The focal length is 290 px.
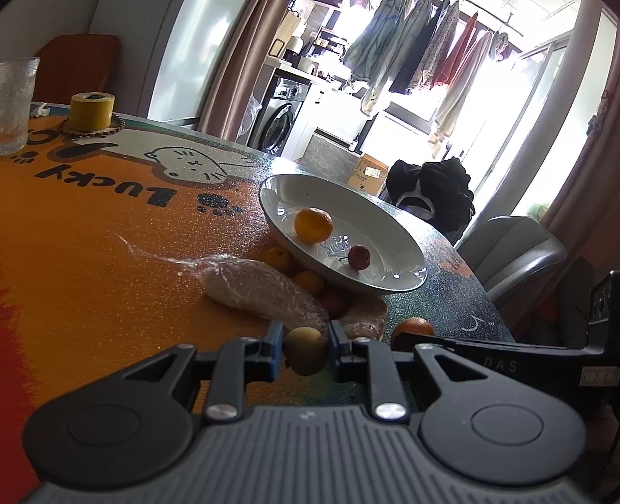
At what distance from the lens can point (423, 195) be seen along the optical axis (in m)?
1.190

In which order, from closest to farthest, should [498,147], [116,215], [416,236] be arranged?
[116,215], [416,236], [498,147]

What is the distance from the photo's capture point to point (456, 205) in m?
1.123

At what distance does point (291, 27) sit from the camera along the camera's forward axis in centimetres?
129.9

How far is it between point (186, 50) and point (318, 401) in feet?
3.474

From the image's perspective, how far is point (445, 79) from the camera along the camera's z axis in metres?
1.564

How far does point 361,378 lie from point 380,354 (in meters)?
0.014

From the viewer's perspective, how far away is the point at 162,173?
12.20 inches

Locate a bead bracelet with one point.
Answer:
[116, 125]

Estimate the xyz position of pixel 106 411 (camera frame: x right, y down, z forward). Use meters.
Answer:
(-0.048, 0.037, 0.050)

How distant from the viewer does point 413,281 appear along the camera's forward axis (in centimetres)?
28.1

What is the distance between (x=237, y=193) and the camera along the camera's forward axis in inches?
13.46

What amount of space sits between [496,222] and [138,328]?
123.8 cm

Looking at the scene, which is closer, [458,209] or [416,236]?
[416,236]

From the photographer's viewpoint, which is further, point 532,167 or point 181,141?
point 532,167

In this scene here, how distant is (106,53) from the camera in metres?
0.604

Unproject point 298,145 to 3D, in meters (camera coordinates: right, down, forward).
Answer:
(-0.060, -1.020, 2.469)

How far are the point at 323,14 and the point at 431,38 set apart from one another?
126.0 centimetres
